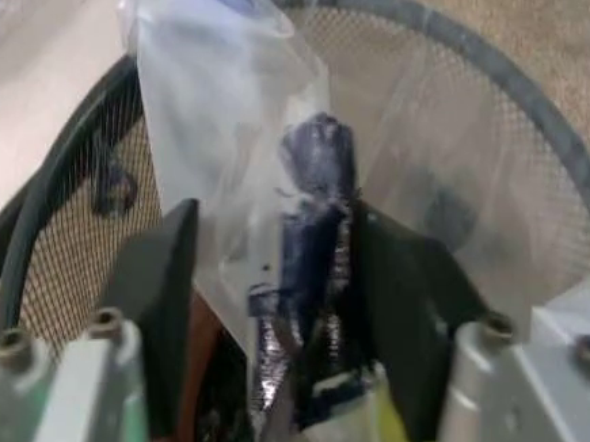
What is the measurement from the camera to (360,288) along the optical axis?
13.3 centimetres

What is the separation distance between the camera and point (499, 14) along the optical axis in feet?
1.779

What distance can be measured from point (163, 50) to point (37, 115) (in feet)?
0.994

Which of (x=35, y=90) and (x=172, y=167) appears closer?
(x=172, y=167)

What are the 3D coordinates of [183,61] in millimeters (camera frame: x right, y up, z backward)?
(-39, 42, -152)

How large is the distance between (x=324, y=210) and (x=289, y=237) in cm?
1.2

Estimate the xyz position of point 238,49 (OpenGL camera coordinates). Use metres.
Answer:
(-0.020, 0.044, -0.151)

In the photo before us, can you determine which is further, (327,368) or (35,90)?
(35,90)

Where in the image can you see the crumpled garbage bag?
[227, 109]

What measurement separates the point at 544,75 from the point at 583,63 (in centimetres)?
3.9

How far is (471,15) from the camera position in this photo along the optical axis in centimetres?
54.7

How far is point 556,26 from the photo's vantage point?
20.72 inches

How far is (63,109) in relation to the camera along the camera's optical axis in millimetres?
403

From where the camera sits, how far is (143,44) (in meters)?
0.154

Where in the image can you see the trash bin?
[457,27]

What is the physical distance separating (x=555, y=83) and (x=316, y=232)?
0.469 metres

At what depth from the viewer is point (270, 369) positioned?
13.3 cm

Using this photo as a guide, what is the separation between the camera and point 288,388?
0.434 ft
